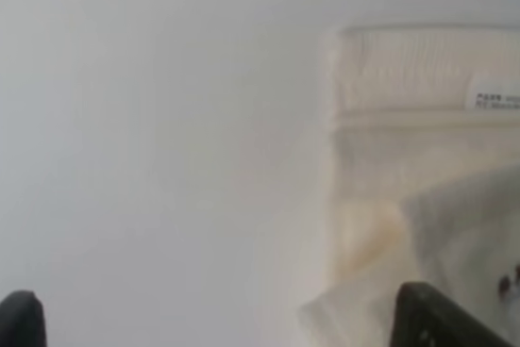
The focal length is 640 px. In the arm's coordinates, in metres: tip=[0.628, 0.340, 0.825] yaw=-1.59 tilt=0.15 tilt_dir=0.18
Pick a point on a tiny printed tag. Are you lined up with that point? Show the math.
Tiny printed tag: at (497, 96)
Spot straight below the gripper: (208, 187)
Gap right in the image ≈ 0.082 m
Gap up in the image ≈ 0.030 m
Image right, in the arm's axes = (cos(yaw), sin(yaw)) = (cos(-1.59), sin(-1.59)) = (-0.019, -1.000)
Image up, in the arm's axes = (-sin(yaw), cos(yaw)) = (1.000, -0.019)
Move = gap right × image right + gap up × image up = 0.082 × (-0.019, -1.000) + 0.030 × (1.000, -0.019) = (0.028, -0.083) m
Target = tip + move = (0.628, 0.340) + (0.028, -0.083) = (0.656, 0.257) m
Length of the move = √(0.028² + (-0.083)²) = 0.088 m
Lined up (within 0.02 m)? 0.088 ≥ 0.02, so no
